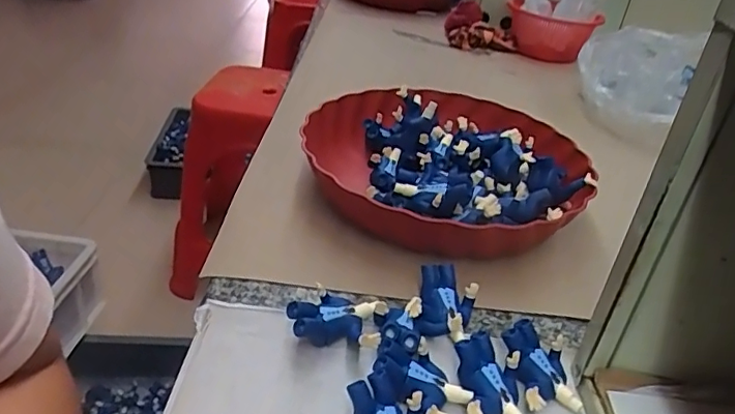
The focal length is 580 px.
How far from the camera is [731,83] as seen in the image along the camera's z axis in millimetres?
241

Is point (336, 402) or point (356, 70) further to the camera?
point (356, 70)

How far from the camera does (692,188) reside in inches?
10.53

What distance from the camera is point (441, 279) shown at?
384 millimetres

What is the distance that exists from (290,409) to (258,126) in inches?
37.00

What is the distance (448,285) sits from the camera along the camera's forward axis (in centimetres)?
38.4

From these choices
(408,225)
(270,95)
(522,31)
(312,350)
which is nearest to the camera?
(312,350)

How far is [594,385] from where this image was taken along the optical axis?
1.090ft

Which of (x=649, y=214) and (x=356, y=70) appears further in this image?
(x=356, y=70)

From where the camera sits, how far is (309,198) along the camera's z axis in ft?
1.598

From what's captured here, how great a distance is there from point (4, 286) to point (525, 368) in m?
0.277

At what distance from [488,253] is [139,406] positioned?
945 millimetres

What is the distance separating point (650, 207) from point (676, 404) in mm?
123

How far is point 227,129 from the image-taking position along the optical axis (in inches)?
48.37

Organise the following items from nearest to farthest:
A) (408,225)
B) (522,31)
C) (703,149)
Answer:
(703,149) → (408,225) → (522,31)

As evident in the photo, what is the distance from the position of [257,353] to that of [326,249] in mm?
124

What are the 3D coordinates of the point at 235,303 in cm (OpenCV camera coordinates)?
(-8.5, 6.2, 37.1)

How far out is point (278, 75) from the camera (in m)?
1.408

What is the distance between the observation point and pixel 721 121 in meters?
0.246

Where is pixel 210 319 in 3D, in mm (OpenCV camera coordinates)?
(-98, 70, 360)

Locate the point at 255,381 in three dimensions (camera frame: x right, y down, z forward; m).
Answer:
(-0.064, 0.100, 0.331)

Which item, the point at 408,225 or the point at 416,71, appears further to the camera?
the point at 416,71

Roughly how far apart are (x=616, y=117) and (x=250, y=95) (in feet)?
2.842
